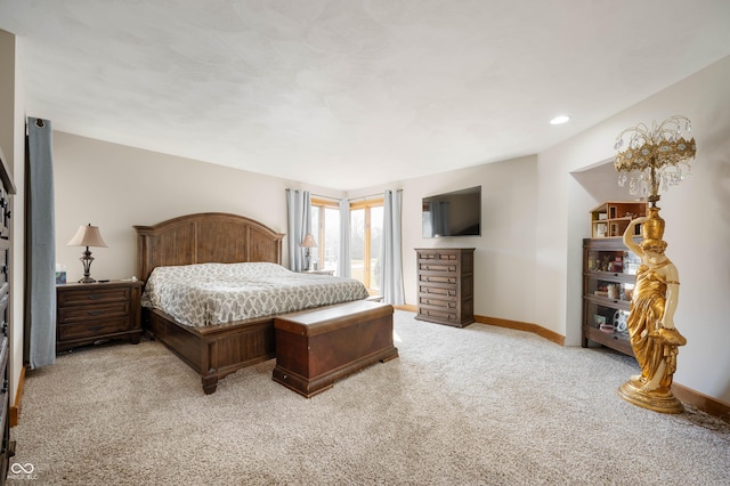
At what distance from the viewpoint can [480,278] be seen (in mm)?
4902

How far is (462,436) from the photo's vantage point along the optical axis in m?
1.90

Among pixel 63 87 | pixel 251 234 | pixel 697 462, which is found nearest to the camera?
pixel 697 462

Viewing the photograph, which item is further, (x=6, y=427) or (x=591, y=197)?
(x=591, y=197)

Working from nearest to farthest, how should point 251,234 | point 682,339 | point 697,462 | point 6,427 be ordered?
point 6,427, point 697,462, point 682,339, point 251,234

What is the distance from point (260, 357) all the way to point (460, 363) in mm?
1956

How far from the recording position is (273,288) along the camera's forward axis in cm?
311

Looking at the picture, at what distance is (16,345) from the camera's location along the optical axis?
2258 millimetres

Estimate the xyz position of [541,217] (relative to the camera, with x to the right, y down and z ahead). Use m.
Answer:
(2.37, -0.35, 4.13)

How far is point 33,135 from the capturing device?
271cm

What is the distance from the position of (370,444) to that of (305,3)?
252 cm

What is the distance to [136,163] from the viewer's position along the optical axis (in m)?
4.10

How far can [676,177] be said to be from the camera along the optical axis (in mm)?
2307

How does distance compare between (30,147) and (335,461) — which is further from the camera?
(30,147)

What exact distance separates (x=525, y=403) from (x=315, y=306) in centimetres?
208

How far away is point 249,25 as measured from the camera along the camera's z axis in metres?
1.82

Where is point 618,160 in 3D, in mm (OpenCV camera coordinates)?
(2109, -687, 2549)

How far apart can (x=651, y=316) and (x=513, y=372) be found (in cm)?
116

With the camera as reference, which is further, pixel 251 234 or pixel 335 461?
pixel 251 234

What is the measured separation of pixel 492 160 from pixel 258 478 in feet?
15.1

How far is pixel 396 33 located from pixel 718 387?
3252 millimetres

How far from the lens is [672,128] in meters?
2.51

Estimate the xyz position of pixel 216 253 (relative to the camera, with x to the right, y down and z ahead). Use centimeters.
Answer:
(-227, 17, 468)
